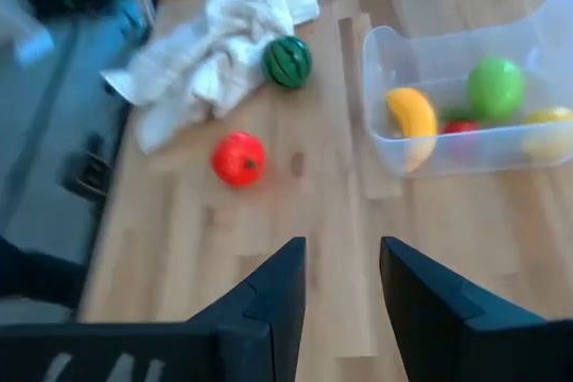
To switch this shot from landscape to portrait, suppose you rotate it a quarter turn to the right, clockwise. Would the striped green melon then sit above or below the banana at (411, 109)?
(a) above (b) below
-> a
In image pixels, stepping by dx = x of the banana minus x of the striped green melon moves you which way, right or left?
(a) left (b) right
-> b
